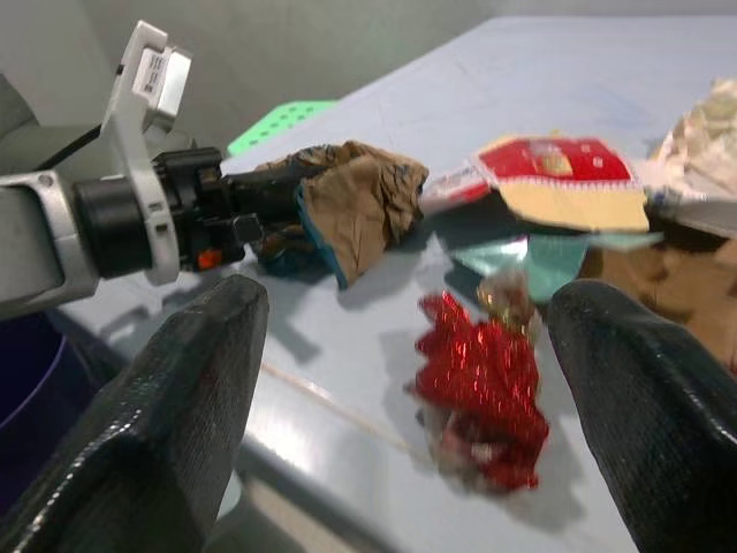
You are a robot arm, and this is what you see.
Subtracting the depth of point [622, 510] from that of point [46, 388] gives 37.2 cm.
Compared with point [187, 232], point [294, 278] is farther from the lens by 4.9 cm.
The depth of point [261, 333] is 10.0 cm.
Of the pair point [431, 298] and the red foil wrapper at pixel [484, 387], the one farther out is point [431, 298].
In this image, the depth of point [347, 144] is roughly 27.0 cm.
